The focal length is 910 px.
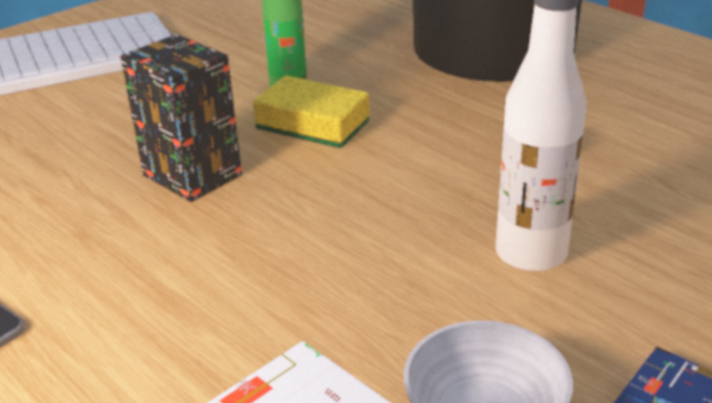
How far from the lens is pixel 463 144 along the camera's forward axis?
2.957ft

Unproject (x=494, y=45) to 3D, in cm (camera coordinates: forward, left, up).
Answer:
(99.1, -15.2, 17.1)

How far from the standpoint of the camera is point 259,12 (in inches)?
47.38

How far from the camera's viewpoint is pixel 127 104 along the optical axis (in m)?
0.99

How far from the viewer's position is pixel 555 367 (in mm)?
597

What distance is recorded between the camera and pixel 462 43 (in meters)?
1.00

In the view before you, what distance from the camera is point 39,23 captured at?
3.904 feet

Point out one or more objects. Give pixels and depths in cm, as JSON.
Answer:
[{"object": "bowl", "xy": [487, 384], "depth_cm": 61.9}, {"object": "bottle", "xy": [283, 23], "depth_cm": 96.6}]

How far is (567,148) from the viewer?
2.199ft

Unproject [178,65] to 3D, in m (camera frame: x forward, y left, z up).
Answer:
(0.779, 0.150, 0.115)

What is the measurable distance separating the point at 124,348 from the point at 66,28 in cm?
58.8

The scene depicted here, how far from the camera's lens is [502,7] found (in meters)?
0.97
